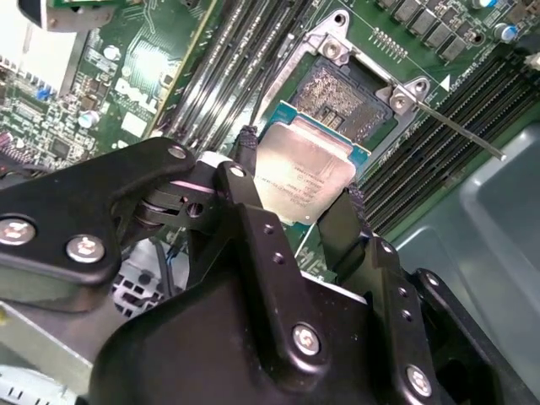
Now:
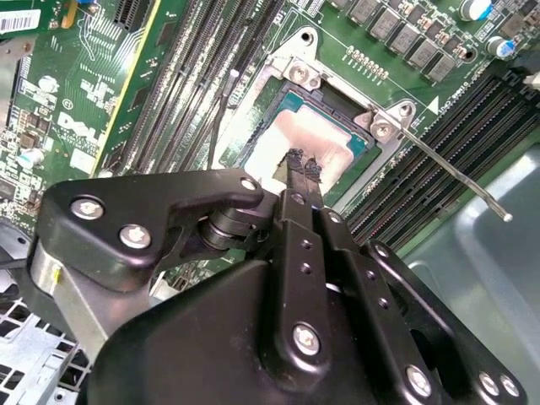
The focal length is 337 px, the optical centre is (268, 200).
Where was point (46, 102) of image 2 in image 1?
[108, 69]
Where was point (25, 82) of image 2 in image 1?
[92, 50]
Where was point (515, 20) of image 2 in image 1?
[518, 9]
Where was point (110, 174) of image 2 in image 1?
[161, 132]
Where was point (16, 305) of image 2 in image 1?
hidden
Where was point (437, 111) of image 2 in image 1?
[448, 88]
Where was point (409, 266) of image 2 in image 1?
[417, 231]
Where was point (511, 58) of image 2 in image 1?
[514, 42]
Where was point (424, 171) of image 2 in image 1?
[435, 142]
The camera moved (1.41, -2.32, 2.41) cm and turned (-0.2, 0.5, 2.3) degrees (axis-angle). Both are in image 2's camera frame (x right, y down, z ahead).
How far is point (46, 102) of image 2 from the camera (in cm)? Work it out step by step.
Same point in image 1: (108, 69)
Lens distortion: small
Without the rotation = (108, 69) rotated by (0.2, -0.5, -2.3) degrees = (99, 74)
Parallax in x = 99 - 46 = 53 px
Pixels from centre = 99 - 268 = -169 px
Depth = (focal length * move right - pixels from centre * move ahead) / parallax = (337 * 1.41 - (-169) * 2.41) / 53 = (475.17 - (-407.29)) / 53 = 882.46 / 53 = 16.7 cm
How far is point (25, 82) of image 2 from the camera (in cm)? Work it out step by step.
Same point in image 1: (92, 50)
Lens distortion: small
Without the rotation = (92, 50) rotated by (0.2, -0.5, -2.3) degrees = (82, 55)
Parallax in x = 82 - 25 = 57 px
Pixels from centre = 82 - 268 = -186 px
Depth = (focal length * move right - pixels from centre * move ahead) / parallax = (337 * 1.41 - (-186) * 2.41) / 57 = (475.17 - (-448.26)) / 57 = 923.43 / 57 = 16.2 cm
